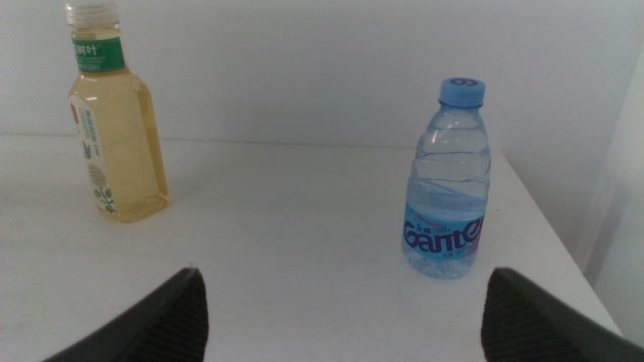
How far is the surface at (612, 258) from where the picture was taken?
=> Roughly 60.8 centimeters.
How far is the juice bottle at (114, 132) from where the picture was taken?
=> Roughly 40.9 centimeters.
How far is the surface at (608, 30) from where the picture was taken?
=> Roughly 54.9 centimeters.
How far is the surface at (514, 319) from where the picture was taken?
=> Roughly 10.1 centimeters.
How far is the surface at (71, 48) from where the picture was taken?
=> Roughly 59.4 centimeters.
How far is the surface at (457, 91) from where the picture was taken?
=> Roughly 32.9 centimeters.
